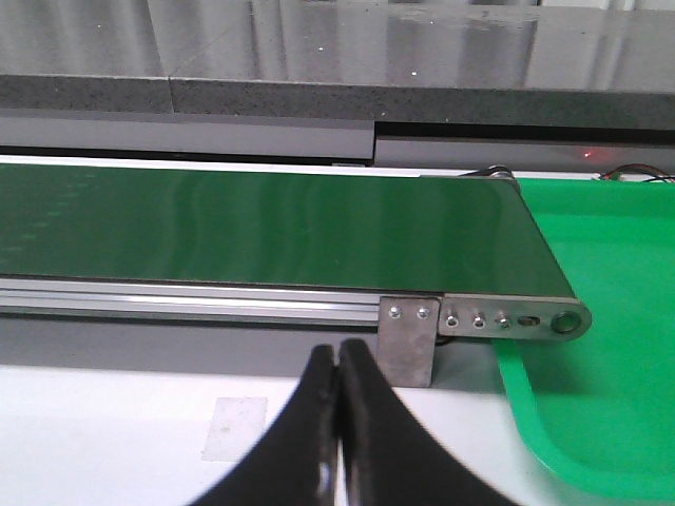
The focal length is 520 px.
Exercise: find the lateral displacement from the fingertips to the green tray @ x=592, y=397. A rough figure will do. 150 mm right, more or less.
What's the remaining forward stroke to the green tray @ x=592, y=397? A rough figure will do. 165 mm.
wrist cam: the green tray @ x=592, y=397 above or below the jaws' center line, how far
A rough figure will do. Approximately 128 mm down.
